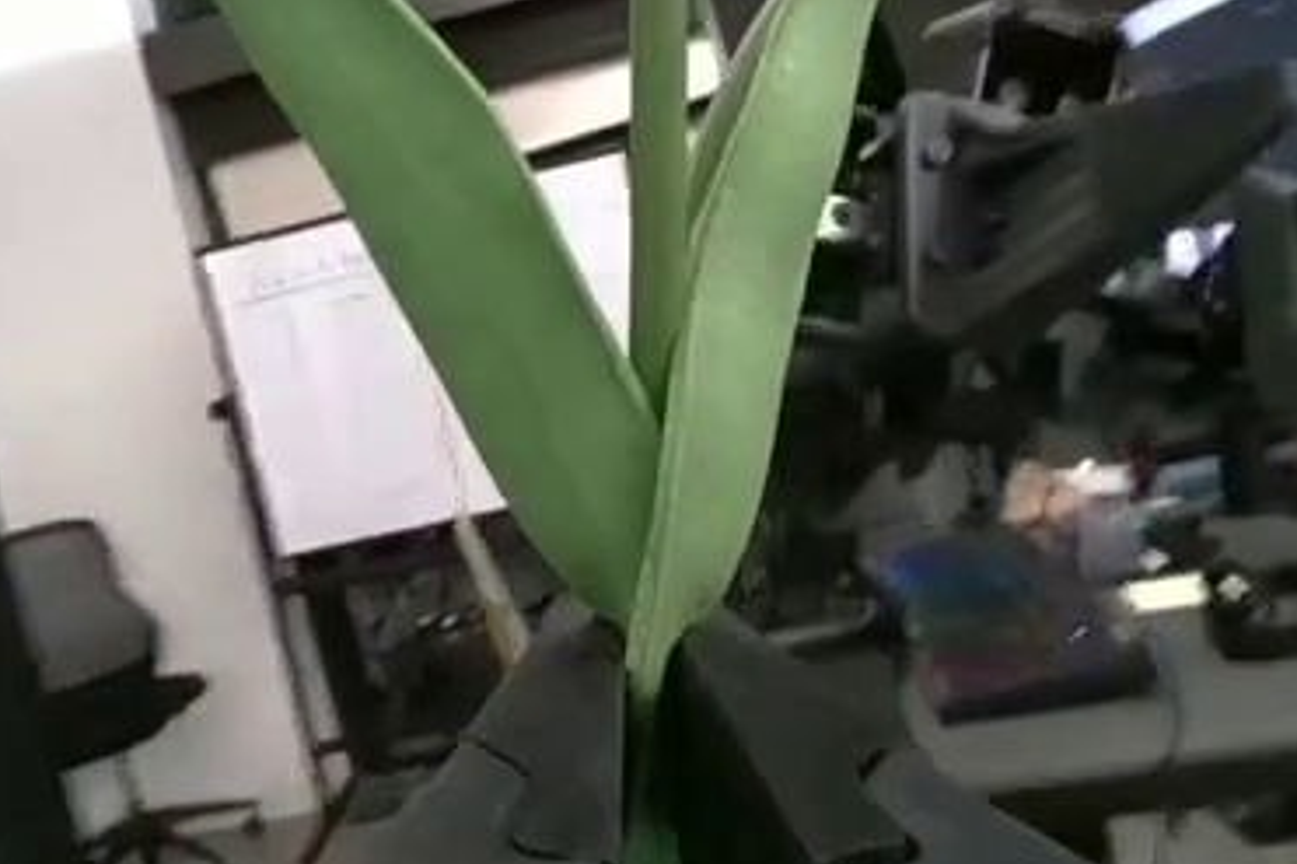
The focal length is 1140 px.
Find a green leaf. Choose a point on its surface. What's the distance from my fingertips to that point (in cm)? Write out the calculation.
Where the fingertips would meet: pixel (673, 648), depth ≈ 10.9 cm
Green leaf: pixel (368, 82), depth ≈ 10.0 cm
Forward = object depth - fingertip depth = 10.0 - 10.9 = -0.9 cm
Right of the fingertips ≈ -2.8 cm
Down from the fingertips ≈ -5.1 cm
Total distance = √(forward² + right² + down²) = √((-0.9)² + (-2.8)² + (-5.1)²) = 5.9 cm
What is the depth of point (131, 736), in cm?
315.1
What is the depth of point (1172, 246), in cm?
26.1
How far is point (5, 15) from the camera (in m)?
3.169
